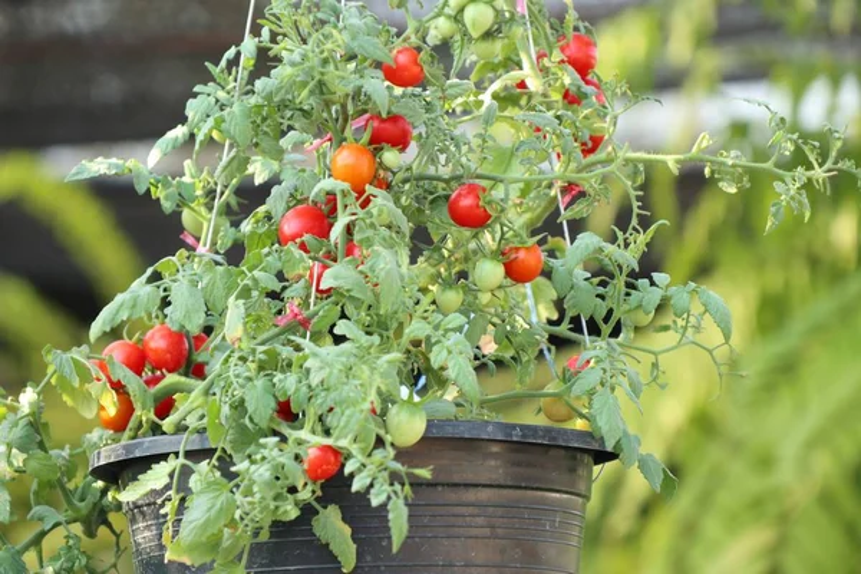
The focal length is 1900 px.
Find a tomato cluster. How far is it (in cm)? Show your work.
Location: (154, 359)
Edges: (99, 412), (203, 333)
Apparent span = √((203 - 99)² + (412 - 333)²) = 131 px
True span ≈ 7.5 cm
Depth = focal length × true span / apparent span = 1900 × 7.5 / 131 = 108.8 cm
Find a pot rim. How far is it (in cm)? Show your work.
Location: (438, 429)
Edges: (93, 455), (601, 442)
Apparent span = √((601 - 93)² + (455 - 442)²) = 508 px
True span ≈ 27.0 cm
Depth = focal length × true span / apparent span = 1900 × 27.0 / 508 = 101.0 cm
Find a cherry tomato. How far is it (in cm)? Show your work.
Location: (303, 226)
Edges: (279, 233), (327, 218)
Apparent span = √((327 - 279)² + (233 - 218)²) = 50 px
True span ≈ 2.7 cm
Depth = focal length × true span / apparent span = 1900 × 2.7 / 50 = 102.6 cm
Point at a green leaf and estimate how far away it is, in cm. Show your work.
Location: (125, 309)
Edges: (89, 332), (157, 289)
Apparent span = √((157 - 89)² + (332 - 289)²) = 80 px
True span ≈ 4.3 cm
Depth = focal length × true span / apparent span = 1900 × 4.3 / 80 = 102.1 cm
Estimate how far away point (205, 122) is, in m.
1.035
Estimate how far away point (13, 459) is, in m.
1.080
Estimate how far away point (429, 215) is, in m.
1.080
